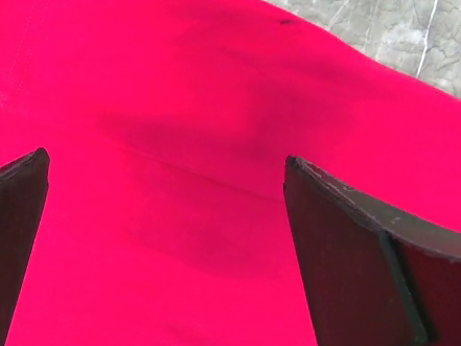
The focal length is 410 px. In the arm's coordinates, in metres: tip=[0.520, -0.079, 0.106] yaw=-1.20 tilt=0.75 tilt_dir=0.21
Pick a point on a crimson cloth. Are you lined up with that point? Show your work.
Crimson cloth: at (167, 90)
Going straight down, the gripper lands at: (150, 124)
Offset right in the picture ≈ 0.009 m
Offset up in the picture ≈ 0.019 m
Picture right, in the arm's axes = (cos(yaw), sin(yaw)) = (cos(-1.20), sin(-1.20)) = (0.362, -0.932)
Picture up, in the arm's axes = (-sin(yaw), cos(yaw)) = (0.932, 0.362)
Move = offset right × picture right + offset up × picture up = 0.009 × (0.362, -0.932) + 0.019 × (0.932, 0.362) = (0.021, -0.002) m
New position = tip + move = (0.520, -0.079) + (0.021, -0.002) = (0.541, -0.081) m
Distance to move = √(0.021² + (-0.002)²) = 0.021 m
Lined up (within 0.02 m)? 0.021 ≥ 0.02, so no
